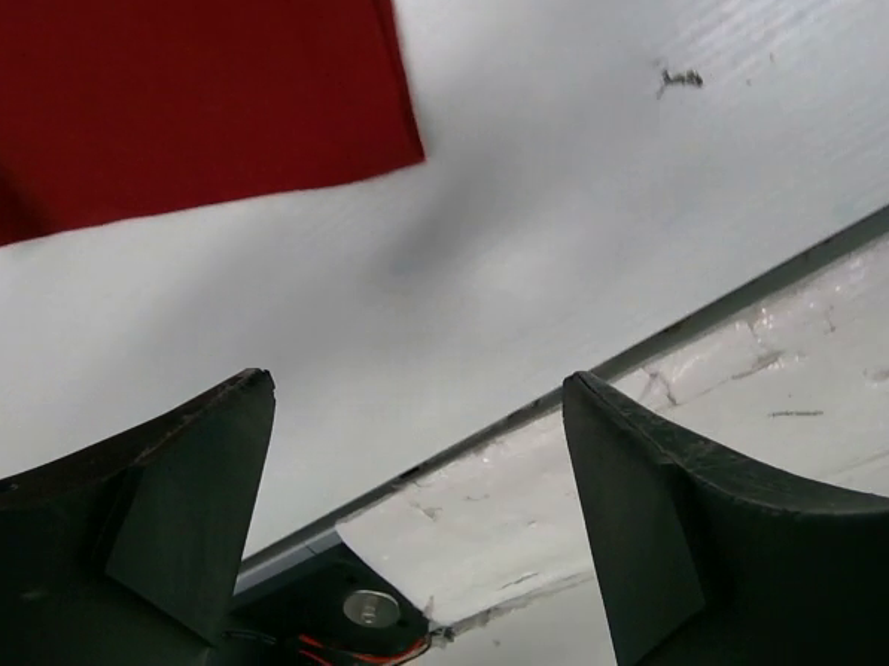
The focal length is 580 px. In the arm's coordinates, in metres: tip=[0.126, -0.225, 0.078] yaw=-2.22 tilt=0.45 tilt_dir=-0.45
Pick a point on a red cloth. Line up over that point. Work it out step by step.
Red cloth: at (136, 84)
Spot straight below the gripper: (441, 285)
Offset right in the picture ≈ -0.094 m
Offset up in the picture ≈ 0.068 m
Picture right, in the arm's axes = (cos(yaw), sin(yaw)) = (cos(-2.22), sin(-2.22)) = (-0.605, -0.797)
Picture up, in the arm's axes = (-sin(yaw), cos(yaw)) = (0.797, -0.605)
Move = offset right × picture right + offset up × picture up = -0.094 × (-0.605, -0.797) + 0.068 × (0.797, -0.605) = (0.111, 0.034) m
New position = tip + move = (0.126, -0.225) + (0.111, 0.034) = (0.237, -0.191) m
Distance to move = √(0.111² + 0.034²) = 0.116 m
Lined up before moving (within 0.02 m)? 0.116 ≥ 0.02, so no
